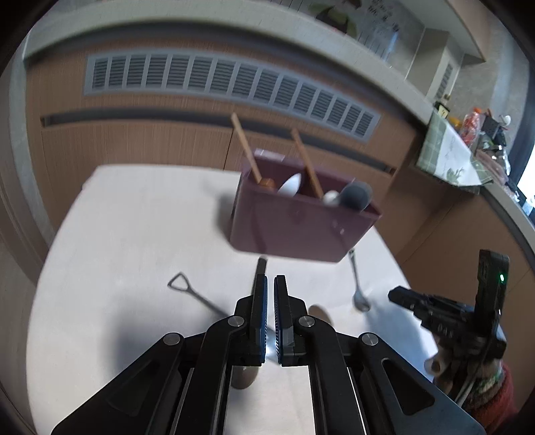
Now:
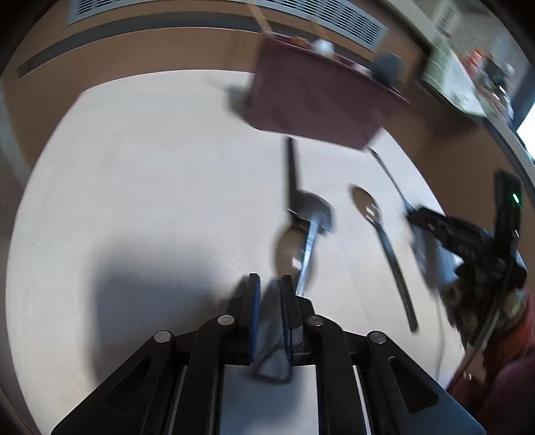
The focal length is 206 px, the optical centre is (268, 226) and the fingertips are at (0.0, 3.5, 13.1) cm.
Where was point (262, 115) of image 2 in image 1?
[240, 241]
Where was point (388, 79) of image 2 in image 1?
[358, 207]
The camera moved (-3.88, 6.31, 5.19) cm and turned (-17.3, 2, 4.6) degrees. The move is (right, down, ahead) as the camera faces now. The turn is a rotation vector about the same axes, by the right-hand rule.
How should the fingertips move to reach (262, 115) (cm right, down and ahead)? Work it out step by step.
Match in image 1: (240, 241)
Lens distortion: too large to triangulate
Depth ≈ 19.5 cm
Right of the camera ≈ -0.6 cm
Down from the camera ≈ -11.6 cm
Offset = (right, down, depth) - fingertips = (-0.6, -11.6, 19.5) - (0.0, 3.5, 13.1) = (-0.6, -15.1, 6.4) cm
Between the fingers? no
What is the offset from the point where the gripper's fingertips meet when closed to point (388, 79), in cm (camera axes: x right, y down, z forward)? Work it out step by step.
Match in image 1: (358, 207)
Lens distortion: too large to triangulate
Depth ≈ 15.1 cm
Right of the camera ≈ 12.9 cm
Down from the camera ≈ -15.7 cm
Offset = (right, down, depth) - fingertips = (12.9, -15.7, 15.1) - (0.0, 3.5, 13.1) = (12.9, -19.2, 2.0) cm
Between the fingers? no
